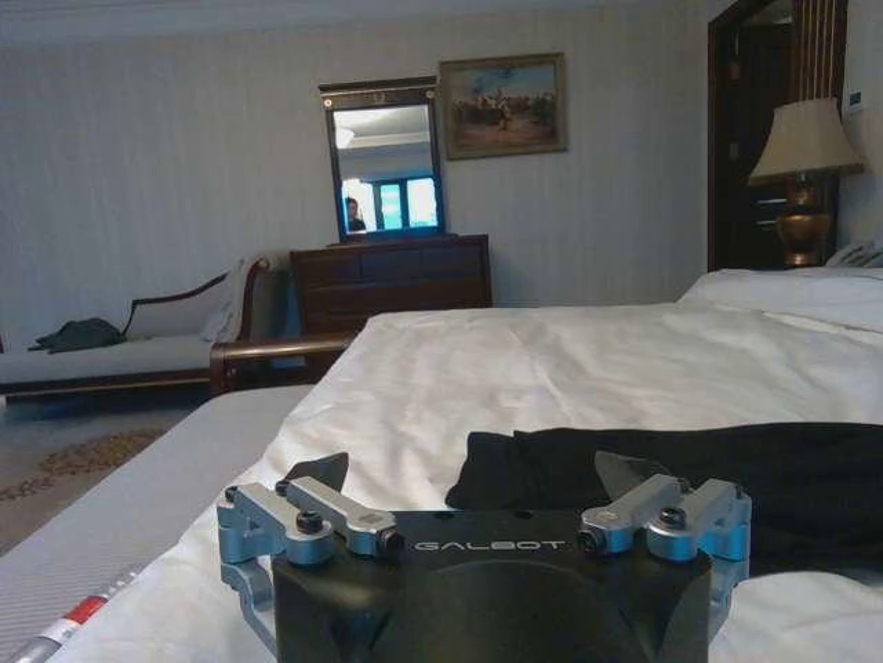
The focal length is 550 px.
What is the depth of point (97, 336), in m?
3.338
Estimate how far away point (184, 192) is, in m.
3.552
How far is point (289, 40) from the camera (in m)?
3.428
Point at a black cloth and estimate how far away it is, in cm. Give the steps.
Pixel: (77, 334)
Edge pixels: (36, 340), (116, 330)
Size in pixels = √((116 − 36)² + (340 − 330)²) = 81 px
True size ≈ 49.3 cm
Distance = focal length × true size ÷ size in pixels = 550 × 49.3 ÷ 81 = 334.8 cm
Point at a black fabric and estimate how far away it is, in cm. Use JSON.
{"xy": [810, 477], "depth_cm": 45.0}
